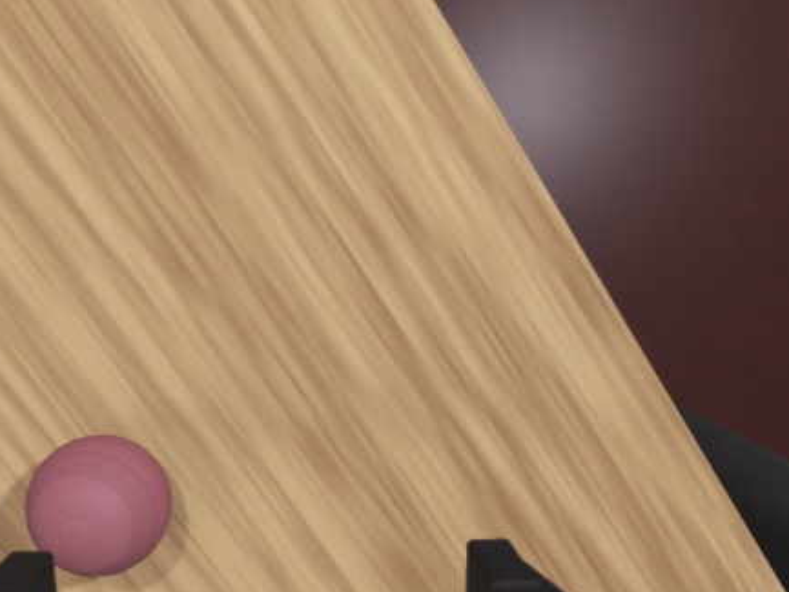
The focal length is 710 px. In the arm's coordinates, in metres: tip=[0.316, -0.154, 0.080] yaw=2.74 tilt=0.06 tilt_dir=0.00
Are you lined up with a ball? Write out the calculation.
Ball: at (99, 505)
Where the gripper would land: (295, 440)
Offset right in the picture ≈ -0.052 m
Offset up in the picture ≈ -0.006 m
Picture right, in the arm's axes = (cos(yaw), sin(yaw)) = (cos(2.74), sin(2.74)) = (-0.920, 0.391)
Picture up, in the arm's axes = (-sin(yaw), cos(yaw)) = (-0.391, -0.920)
Move = offset right * picture right + offset up * picture up = -0.052 * (-0.920, 0.391) + (-0.006) * (-0.391, -0.920) = (0.050, -0.015) m
Goal = tip + move = (0.316, -0.154) + (0.050, -0.015) = (0.366, -0.169) m
Distance to move = sqrt(0.050^2 + (-0.015)^2) = 0.052 m
Lined up (within 0.02 m)? 0.052 >= 0.02, so no
